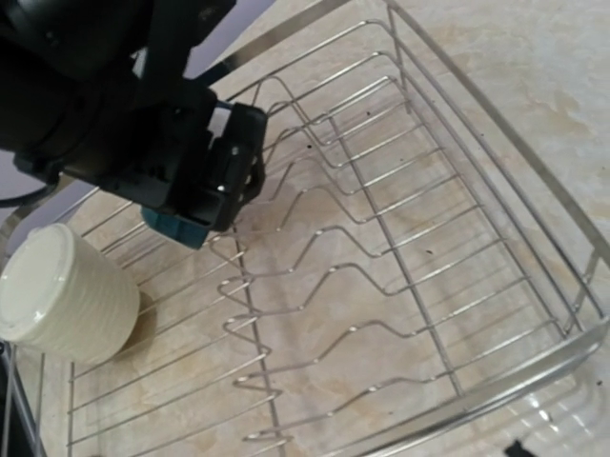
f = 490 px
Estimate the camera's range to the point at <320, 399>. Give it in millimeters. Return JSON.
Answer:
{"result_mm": 303}
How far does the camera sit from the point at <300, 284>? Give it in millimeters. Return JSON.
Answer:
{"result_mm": 361}
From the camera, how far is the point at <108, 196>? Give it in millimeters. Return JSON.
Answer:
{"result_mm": 568}
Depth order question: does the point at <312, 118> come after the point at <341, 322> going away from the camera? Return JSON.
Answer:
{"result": true}
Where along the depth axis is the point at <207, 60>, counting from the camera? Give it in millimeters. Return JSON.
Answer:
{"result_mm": 641}
